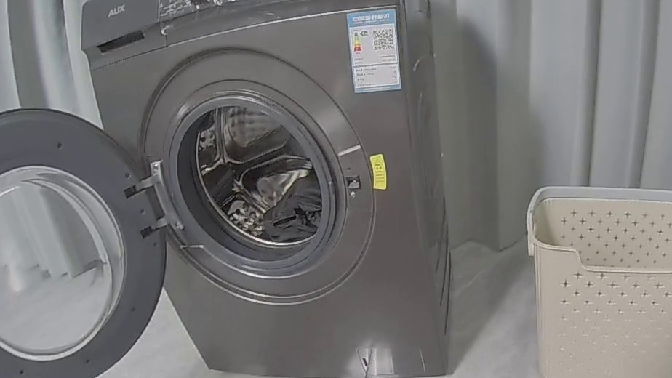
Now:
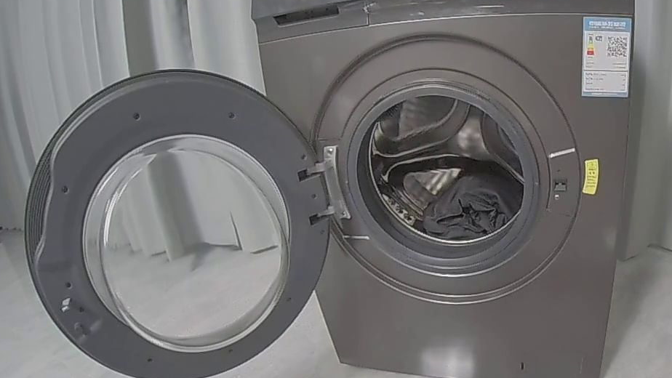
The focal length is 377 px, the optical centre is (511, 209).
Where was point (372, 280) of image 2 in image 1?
[212, 286]
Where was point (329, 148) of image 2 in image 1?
[155, 164]
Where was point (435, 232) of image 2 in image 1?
[270, 236]
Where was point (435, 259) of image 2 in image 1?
[264, 262]
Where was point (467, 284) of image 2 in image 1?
[294, 285]
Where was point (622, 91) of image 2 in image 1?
[394, 84]
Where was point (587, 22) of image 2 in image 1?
[350, 18]
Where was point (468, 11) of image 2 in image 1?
[245, 22]
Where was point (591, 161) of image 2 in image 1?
[376, 156]
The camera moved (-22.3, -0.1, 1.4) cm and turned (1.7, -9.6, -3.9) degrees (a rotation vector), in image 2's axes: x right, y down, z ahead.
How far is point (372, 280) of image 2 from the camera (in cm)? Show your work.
Same point in image 1: (212, 286)
Lens distortion: too large to triangulate
Estimated depth ≈ 69.2 cm
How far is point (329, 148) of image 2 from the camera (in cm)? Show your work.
Same point in image 1: (155, 164)
Lens distortion: too large to triangulate
Estimated depth ≈ 59.8 cm
